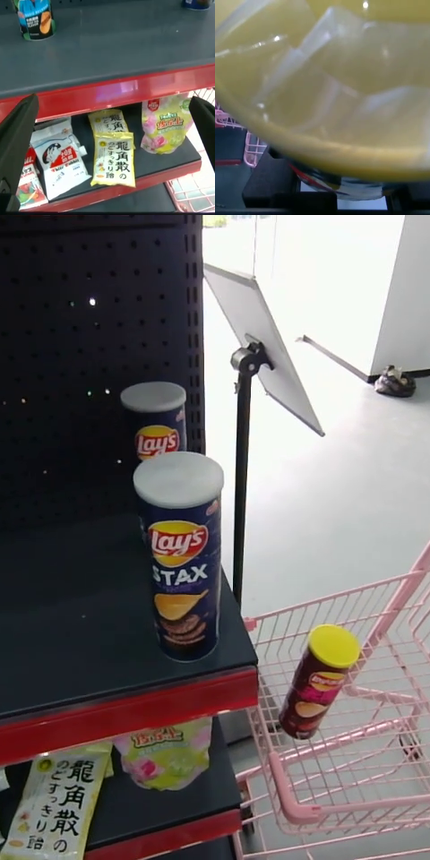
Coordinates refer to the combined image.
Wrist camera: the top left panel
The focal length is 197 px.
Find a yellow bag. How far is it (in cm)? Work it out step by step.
Location: (113, 151)
Edge pixels: (94, 158), (133, 160)
Size in the image = sqrt((133 - 94)**2 + (160 - 158)**2) = 39 px
Real size ~ 12.3 cm
Distance = focal length * real size / size in the image = 197 * 12.3 / 39 = 62.1 cm
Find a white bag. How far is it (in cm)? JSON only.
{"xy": [56, 158], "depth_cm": 60.4}
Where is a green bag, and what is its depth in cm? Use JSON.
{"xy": [167, 125], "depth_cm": 59.6}
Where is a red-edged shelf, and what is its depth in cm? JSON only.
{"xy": [118, 53], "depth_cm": 32.4}
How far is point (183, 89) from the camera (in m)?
0.315
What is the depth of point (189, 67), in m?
0.305
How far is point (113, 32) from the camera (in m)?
0.381
